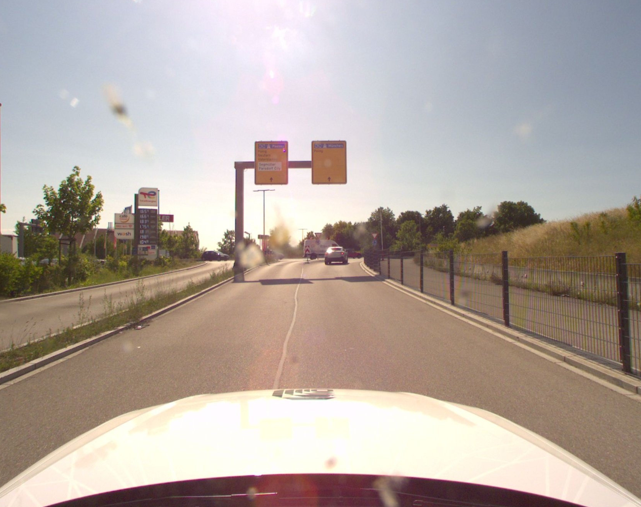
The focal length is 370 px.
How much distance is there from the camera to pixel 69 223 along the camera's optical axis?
1741 centimetres

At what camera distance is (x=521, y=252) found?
22.4 m

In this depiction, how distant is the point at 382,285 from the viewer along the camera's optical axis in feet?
48.1

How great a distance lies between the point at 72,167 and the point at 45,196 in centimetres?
191

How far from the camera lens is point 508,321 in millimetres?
7094

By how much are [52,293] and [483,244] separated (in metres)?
30.6

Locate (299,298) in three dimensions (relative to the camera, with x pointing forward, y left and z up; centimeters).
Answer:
(1154, 69, -138)

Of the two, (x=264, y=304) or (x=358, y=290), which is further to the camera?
(x=358, y=290)

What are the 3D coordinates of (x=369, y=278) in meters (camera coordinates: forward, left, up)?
(17.91, -2.21, -1.16)

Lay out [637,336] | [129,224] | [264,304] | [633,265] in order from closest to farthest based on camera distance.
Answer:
1. [637,336]
2. [264,304]
3. [633,265]
4. [129,224]

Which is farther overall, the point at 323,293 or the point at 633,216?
the point at 633,216

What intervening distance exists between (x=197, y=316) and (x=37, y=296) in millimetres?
6607

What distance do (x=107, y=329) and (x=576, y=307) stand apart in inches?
433

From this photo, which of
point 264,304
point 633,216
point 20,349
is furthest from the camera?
point 633,216

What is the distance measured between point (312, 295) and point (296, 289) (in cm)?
196

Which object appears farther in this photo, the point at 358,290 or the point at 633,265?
the point at 633,265

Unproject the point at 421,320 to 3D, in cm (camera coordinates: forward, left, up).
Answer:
(790, -205, -136)

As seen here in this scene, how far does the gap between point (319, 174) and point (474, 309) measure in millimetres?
18427

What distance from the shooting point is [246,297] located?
12.1 m

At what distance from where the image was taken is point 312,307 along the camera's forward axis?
9831 mm

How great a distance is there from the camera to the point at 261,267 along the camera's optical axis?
101ft

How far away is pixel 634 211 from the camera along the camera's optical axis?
773 inches

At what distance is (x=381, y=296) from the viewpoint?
1170cm
